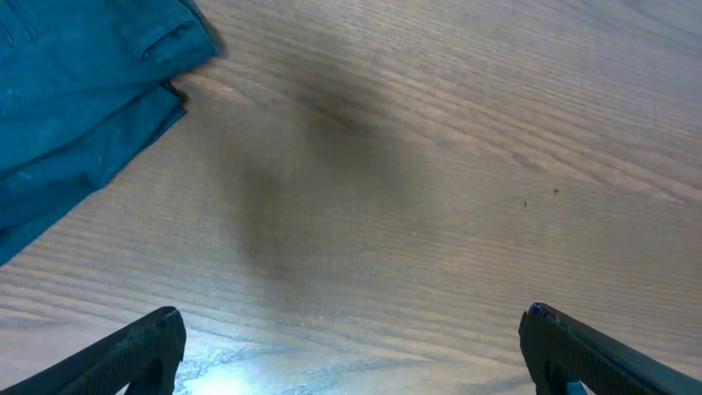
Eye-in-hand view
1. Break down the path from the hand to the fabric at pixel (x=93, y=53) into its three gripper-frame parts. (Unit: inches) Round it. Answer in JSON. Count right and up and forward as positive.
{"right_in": -7, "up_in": 2, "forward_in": 7}
